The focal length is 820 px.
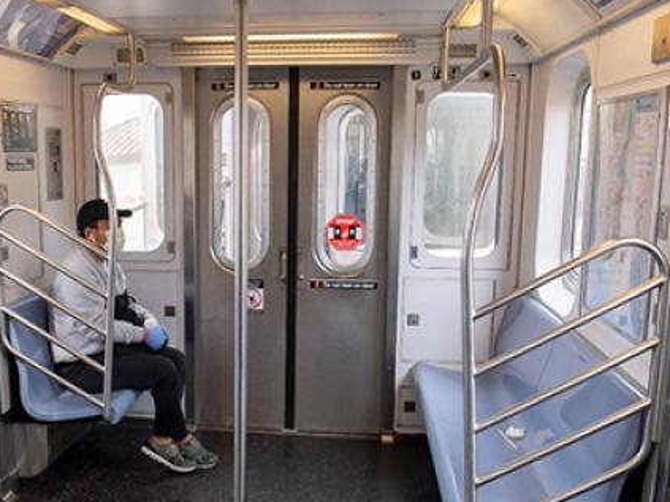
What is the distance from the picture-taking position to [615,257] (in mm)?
3767

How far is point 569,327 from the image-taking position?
2.83 metres

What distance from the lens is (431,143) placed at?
211 inches

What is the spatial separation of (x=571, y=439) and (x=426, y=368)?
96.4 inches

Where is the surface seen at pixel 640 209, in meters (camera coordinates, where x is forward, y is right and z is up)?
(3.45, 1.21, 0.16)

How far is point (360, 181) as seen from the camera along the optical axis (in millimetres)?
5427

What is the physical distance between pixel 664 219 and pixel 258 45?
9.03 ft

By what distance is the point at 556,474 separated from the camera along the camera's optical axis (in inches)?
144

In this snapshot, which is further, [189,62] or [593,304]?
[189,62]

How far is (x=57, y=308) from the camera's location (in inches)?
167

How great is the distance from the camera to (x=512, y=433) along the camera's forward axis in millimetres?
4140

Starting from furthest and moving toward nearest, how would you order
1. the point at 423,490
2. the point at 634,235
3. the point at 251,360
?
the point at 251,360 > the point at 423,490 > the point at 634,235

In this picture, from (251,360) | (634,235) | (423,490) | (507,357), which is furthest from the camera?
(251,360)

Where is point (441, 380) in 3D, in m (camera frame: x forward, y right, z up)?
(5.05, 0.64, -0.79)

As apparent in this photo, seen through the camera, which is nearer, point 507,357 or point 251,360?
point 507,357

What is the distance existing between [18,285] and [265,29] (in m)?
2.01

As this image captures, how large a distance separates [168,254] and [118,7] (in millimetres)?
1931

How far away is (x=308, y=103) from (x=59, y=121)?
5.27ft

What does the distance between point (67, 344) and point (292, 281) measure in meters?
1.62

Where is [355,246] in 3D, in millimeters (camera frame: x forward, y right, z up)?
(5455, 129, 29)

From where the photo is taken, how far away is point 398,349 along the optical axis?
5463 mm

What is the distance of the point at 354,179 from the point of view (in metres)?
5.43

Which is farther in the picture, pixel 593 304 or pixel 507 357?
pixel 593 304
